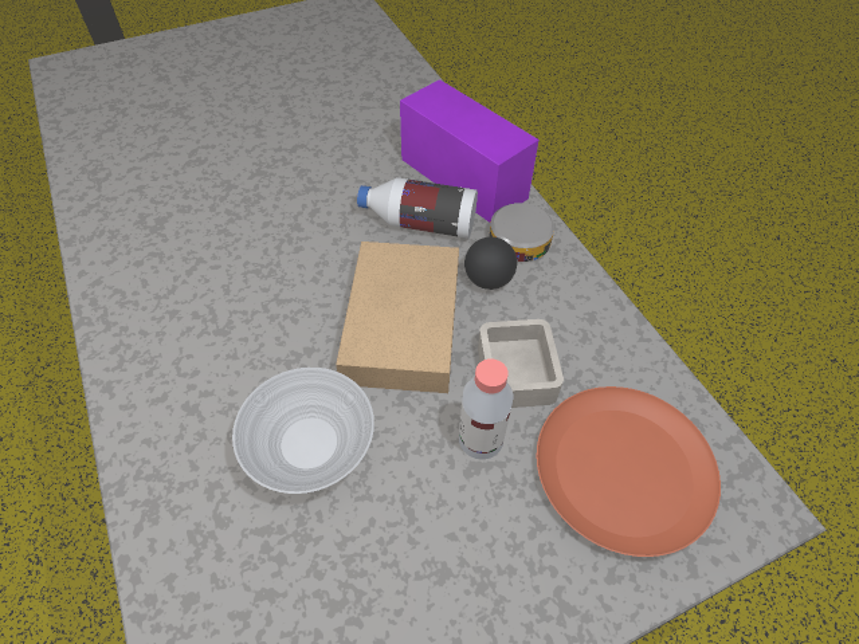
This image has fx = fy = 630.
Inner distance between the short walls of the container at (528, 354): 7.8 cm
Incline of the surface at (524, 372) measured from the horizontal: 0°
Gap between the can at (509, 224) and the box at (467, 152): 0.6 cm
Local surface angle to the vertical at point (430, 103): 90°
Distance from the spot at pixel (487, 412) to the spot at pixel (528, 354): 16.8 cm
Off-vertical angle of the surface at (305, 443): 90°
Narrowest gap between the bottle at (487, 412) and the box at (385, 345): 4.2 cm
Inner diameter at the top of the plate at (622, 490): 18.5 cm
